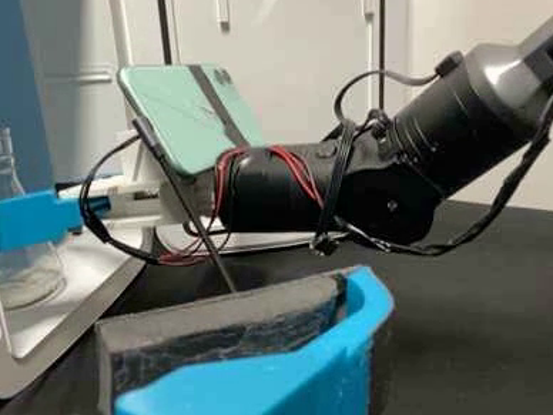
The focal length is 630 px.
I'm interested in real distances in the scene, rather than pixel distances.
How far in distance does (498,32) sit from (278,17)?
24.8cm

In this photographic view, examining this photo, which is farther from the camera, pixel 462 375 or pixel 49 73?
pixel 49 73

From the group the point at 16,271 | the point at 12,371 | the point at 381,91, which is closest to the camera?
the point at 12,371

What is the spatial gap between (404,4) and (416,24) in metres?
0.09

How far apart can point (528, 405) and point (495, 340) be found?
0.08 metres

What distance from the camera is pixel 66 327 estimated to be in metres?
0.48

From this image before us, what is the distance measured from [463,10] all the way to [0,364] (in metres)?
0.56

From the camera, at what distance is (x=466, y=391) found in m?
0.41

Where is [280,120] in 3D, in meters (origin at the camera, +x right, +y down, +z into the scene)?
(0.004, -0.085, 0.626)

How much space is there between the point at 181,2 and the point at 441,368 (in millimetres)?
377

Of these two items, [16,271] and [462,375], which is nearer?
[462,375]

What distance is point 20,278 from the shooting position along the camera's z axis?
0.53 metres

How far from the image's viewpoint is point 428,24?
2.309ft

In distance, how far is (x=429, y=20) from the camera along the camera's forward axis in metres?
0.70

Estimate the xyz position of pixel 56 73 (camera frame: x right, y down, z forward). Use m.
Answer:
(-0.196, -0.119, 0.577)

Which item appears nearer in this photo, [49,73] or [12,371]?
[12,371]

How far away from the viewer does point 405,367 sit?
0.44 meters

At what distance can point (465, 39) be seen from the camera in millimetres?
696

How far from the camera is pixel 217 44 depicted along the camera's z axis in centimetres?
58.9

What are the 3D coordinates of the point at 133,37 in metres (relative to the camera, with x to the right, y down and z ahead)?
(-0.126, -0.149, 0.569)

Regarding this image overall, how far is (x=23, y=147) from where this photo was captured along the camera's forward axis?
0.57 m

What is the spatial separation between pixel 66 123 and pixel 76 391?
0.857ft

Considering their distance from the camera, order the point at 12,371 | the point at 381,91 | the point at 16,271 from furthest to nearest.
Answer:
the point at 381,91, the point at 16,271, the point at 12,371
